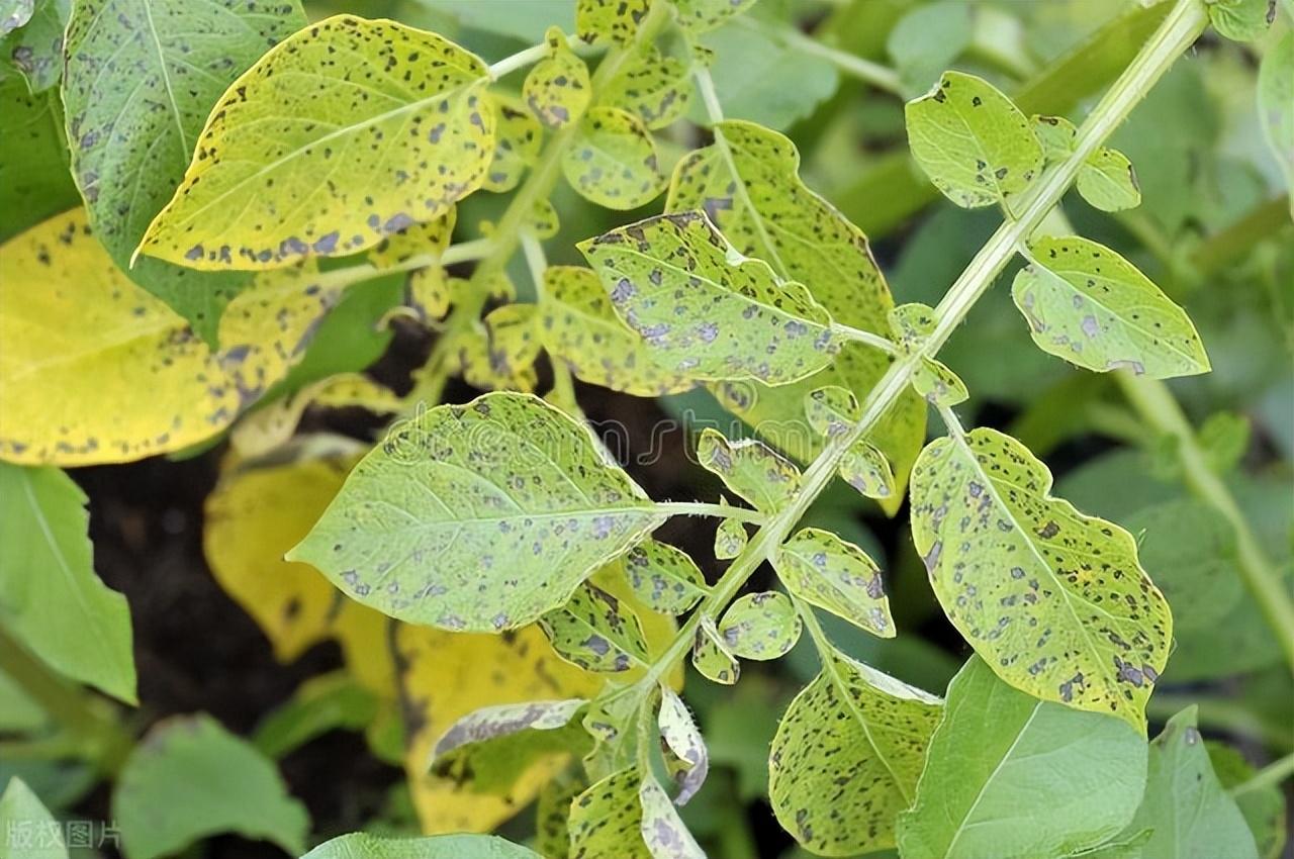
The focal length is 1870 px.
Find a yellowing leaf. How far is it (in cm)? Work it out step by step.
Location: (331, 148)
Edge pixels: (139, 249), (485, 70)
Size in pixels = sqrt((485 - 139)^2 + (249 - 70)^2) = 390 px
Physical size: about 6.5 cm
Depth = focal length * physical size / size in pixels = 1870 * 6.5 / 390 = 31.2 cm
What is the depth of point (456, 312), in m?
0.367
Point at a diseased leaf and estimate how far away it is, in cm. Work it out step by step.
Location: (477, 515)
Edge pixels: (289, 554), (641, 489)
Size in pixels = sqrt((641 - 289)^2 + (554 - 489)^2) = 358 px
Physical size: about 5.7 cm
Depth = focal length * physical size / size in pixels = 1870 * 5.7 / 358 = 29.8 cm
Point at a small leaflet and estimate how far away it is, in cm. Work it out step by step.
Location: (1104, 310)
Edge pixels: (1021, 269), (1207, 370)
Size in pixels = sqrt((1207 - 1021)^2 + (370 - 269)^2) = 212 px
Physical size: about 3.4 cm
Depth = focal length * physical size / size in pixels = 1870 * 3.4 / 212 = 30.0 cm
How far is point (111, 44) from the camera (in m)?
0.301
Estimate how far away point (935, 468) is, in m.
0.299
